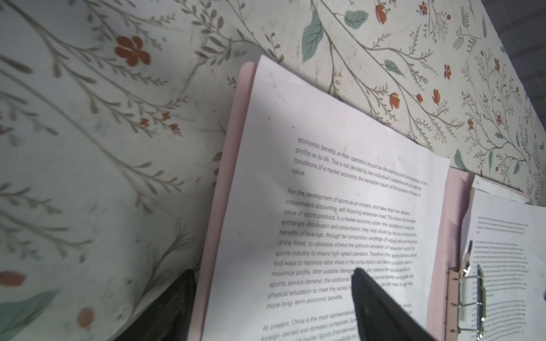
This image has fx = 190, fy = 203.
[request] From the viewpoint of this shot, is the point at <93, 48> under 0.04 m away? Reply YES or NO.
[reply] NO
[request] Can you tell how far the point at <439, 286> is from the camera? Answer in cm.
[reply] around 19.4 cm
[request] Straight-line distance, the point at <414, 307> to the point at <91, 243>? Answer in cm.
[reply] around 24.0 cm
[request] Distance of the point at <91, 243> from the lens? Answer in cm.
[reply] around 8.6 cm
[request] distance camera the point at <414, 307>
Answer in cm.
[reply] around 17.1 cm
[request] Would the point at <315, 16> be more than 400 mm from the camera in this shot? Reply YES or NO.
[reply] NO
